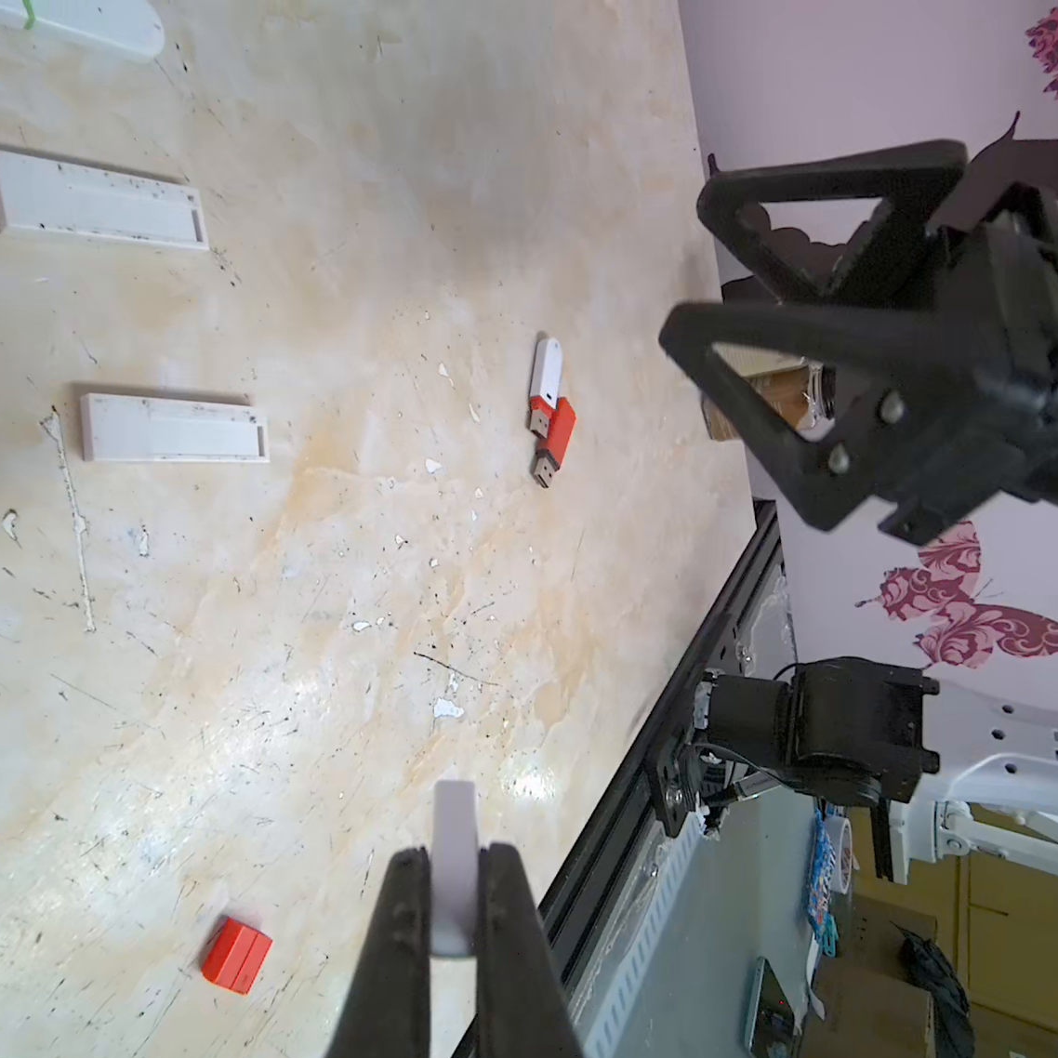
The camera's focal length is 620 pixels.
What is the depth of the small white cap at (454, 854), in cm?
9.4
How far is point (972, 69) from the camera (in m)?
0.496
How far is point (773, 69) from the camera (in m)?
0.562
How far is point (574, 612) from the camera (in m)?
0.378
